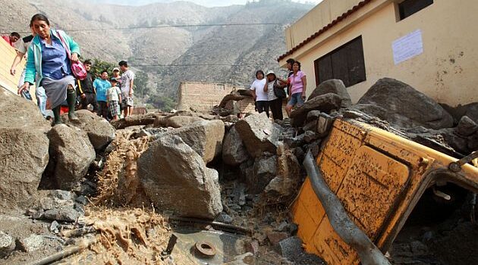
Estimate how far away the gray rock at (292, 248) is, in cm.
396.9
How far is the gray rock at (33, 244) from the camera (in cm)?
306.4
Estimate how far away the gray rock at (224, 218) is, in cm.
446.9
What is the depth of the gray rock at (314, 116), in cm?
530.1
